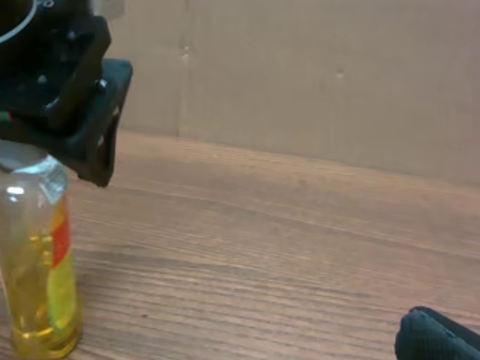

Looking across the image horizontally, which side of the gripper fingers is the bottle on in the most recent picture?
left
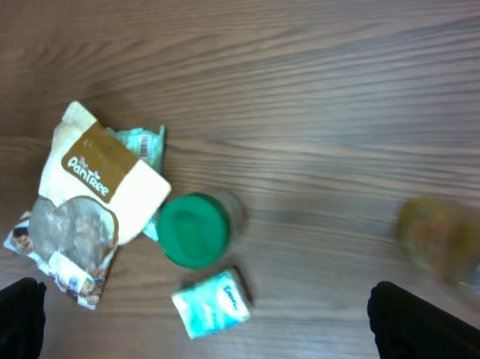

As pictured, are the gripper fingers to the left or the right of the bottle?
left
